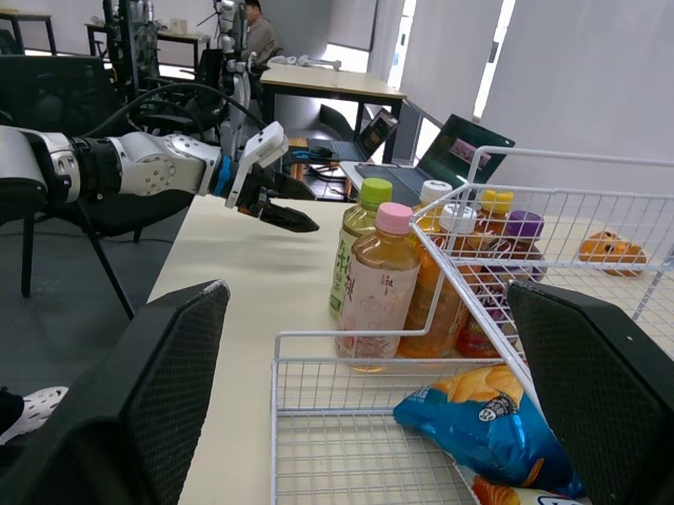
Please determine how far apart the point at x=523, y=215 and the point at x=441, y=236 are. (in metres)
0.076
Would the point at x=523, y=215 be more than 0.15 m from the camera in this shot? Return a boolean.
true
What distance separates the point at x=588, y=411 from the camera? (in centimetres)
7.2
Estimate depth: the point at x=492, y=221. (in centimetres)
38.1
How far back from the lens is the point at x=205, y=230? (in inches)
23.1
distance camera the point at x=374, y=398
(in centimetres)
35.7
